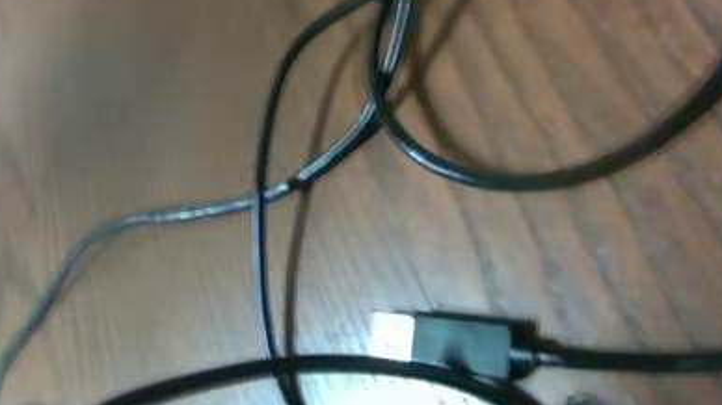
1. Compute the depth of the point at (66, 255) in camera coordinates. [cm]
28.3
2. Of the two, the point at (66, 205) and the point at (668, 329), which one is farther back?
point at (66, 205)
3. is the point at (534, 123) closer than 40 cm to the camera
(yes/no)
yes
